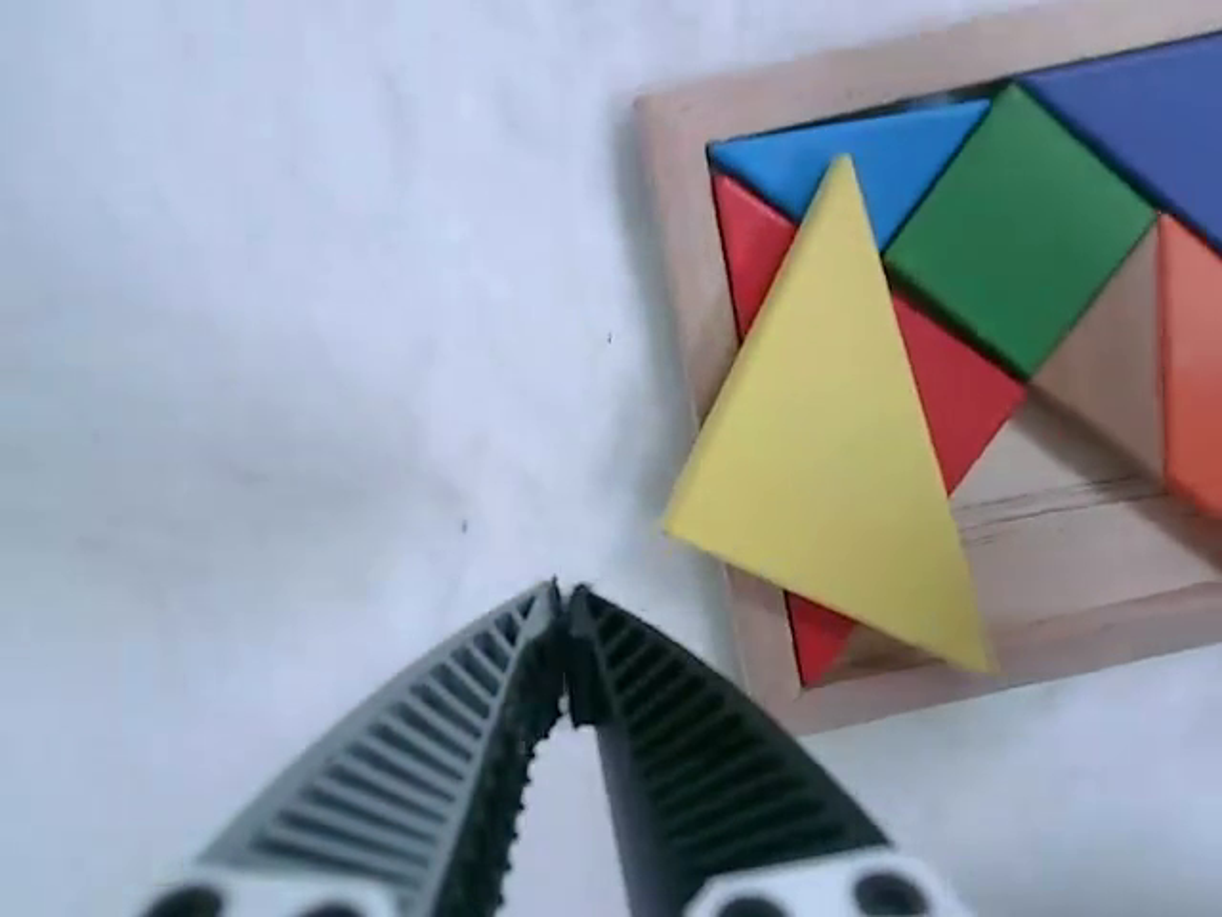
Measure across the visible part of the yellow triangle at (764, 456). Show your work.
Real size ≈ 4.3 cm
Edge pixels: (675, 482), (923, 411)
Size in pixels = √((923 − 675)² + (482 − 411)²) = 258 px
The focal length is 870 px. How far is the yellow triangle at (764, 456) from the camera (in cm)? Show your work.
Distance from the camera = focal length × real size ÷ size in pixels = 870 × 4.3 ÷ 258 = 14.5 cm
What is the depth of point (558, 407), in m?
0.148
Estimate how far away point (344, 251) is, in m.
0.140
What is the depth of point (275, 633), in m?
0.160
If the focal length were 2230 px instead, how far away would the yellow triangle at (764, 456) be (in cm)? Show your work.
Distance from the camera = focal length × real size ÷ size in pixels = 2230 × 4.3 ÷ 258 = 37.2 cm
